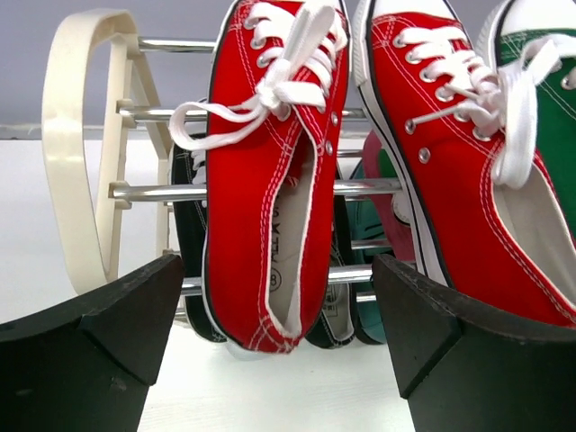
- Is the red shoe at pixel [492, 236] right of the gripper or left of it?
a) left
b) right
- b)
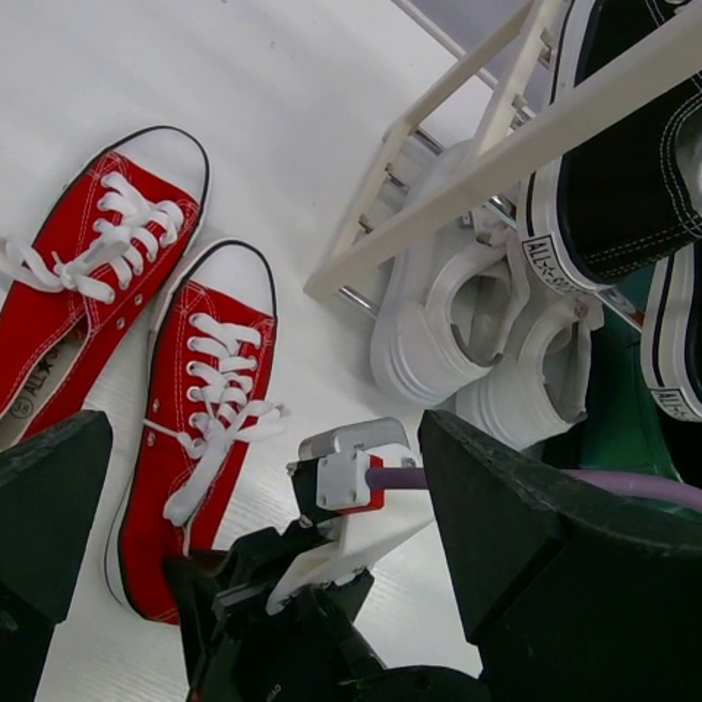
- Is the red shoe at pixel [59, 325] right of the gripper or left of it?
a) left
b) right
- a)
